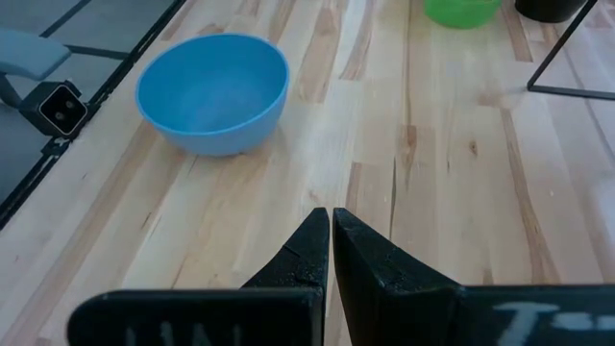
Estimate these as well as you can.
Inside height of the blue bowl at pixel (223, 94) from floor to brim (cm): 6 centimetres
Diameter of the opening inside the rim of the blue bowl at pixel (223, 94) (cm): 14 centimetres
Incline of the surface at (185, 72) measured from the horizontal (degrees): 74°
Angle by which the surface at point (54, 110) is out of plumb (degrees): 5°
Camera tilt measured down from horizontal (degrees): 55°
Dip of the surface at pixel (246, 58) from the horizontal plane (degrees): 70°
